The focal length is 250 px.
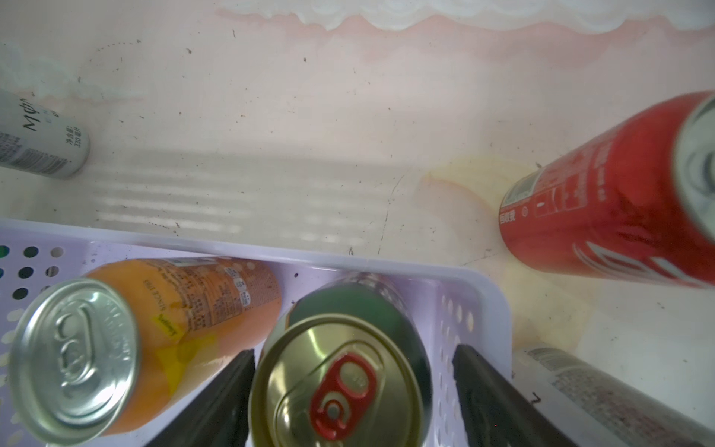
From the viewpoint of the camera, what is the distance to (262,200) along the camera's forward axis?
216 mm

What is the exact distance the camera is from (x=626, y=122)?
0.315 feet

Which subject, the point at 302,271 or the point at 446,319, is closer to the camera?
the point at 446,319

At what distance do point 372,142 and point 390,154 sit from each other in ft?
0.060

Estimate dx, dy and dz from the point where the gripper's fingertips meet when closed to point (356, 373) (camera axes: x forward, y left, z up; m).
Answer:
(-0.018, 0.000, 0.006)

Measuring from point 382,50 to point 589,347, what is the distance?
0.262 meters

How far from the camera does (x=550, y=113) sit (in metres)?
0.193

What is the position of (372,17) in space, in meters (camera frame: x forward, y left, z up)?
(0.225, -0.017, 0.169)

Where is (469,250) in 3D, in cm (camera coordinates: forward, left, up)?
(18.8, -8.7, -2.2)

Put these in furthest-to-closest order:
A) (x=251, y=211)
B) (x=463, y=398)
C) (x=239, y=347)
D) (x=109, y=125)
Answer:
(x=109, y=125) → (x=251, y=211) → (x=239, y=347) → (x=463, y=398)

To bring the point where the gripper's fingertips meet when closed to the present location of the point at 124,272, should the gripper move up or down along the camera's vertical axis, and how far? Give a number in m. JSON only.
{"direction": "up", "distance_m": 0.030}

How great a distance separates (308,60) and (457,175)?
0.163 m

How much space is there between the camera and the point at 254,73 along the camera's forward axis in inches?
9.21

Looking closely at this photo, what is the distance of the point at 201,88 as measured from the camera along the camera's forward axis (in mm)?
240

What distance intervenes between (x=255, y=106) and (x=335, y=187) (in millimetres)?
105

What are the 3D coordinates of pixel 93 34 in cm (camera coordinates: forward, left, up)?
(26.8, 28.0, 18.4)

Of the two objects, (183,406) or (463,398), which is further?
(183,406)

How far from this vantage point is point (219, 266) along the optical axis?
0.144 metres

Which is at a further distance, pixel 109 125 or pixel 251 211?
pixel 109 125

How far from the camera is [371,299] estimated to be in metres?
0.090

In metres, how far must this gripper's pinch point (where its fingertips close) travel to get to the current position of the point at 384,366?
0.020

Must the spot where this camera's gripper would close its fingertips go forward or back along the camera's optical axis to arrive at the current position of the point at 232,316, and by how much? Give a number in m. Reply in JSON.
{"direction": "forward", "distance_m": 0.036}

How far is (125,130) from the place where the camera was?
0.806ft

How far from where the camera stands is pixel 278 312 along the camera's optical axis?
19.1 centimetres

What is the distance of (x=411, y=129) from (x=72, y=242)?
0.306 meters

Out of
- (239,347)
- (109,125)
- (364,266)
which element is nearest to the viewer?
(364,266)

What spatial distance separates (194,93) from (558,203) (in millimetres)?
297
